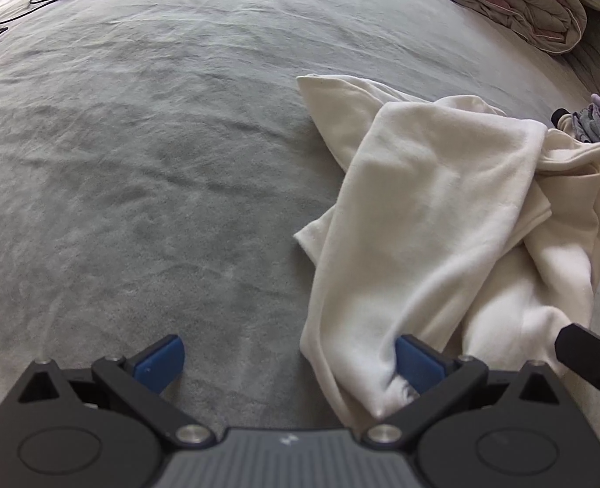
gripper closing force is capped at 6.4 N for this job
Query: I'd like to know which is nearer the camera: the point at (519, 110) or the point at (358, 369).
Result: Closer: the point at (358, 369)
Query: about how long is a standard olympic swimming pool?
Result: it's 50 meters long.
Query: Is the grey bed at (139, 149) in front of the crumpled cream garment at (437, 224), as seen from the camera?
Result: No.
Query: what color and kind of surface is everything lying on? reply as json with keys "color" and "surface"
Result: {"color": "grey", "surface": "soft fabric, like a bed sheet"}
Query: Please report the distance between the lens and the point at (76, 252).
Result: 15.1 cm.
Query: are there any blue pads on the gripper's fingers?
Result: yes, there are
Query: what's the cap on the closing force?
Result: 6.4 N
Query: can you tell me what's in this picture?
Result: a black gripper with blue-padded fingers is over a grey fabric surface, with a crumpled cream cloth on the right.
